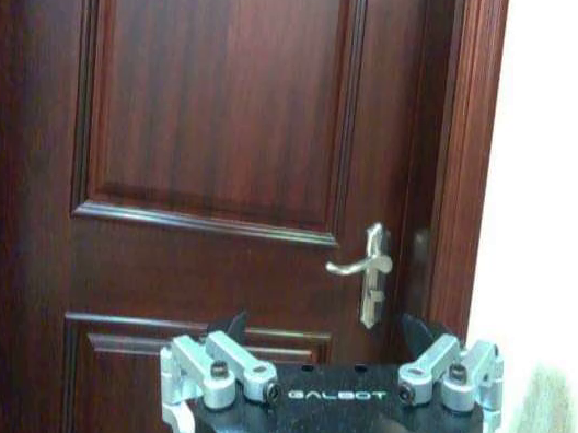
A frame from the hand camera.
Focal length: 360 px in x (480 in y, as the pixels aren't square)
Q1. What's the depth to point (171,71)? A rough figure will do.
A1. 59 cm

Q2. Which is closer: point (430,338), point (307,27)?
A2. point (430,338)

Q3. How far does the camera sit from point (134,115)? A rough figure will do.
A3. 59 cm

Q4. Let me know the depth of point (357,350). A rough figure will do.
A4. 66 cm

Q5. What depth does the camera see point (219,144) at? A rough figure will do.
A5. 60 cm

